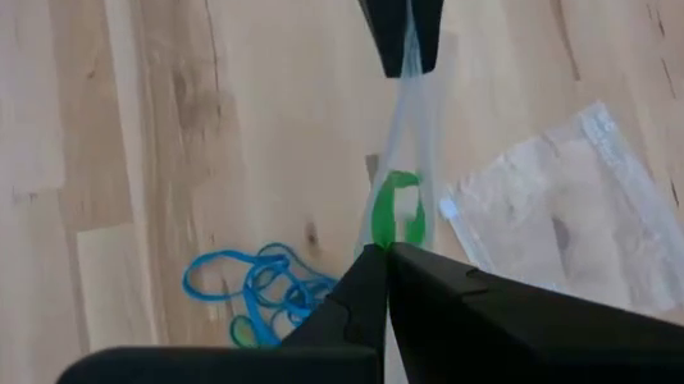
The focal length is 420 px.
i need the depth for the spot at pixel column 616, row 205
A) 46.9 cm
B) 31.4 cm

B

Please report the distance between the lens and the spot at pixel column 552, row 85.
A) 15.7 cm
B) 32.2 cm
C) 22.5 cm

B

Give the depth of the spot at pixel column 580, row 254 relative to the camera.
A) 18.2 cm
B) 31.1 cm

B

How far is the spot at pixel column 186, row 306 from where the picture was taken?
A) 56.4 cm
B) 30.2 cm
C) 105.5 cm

B

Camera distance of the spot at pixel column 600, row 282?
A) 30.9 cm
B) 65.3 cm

A

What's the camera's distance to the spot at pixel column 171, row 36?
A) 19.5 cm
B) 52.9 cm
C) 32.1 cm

C

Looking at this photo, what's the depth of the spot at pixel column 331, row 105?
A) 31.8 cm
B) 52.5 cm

A

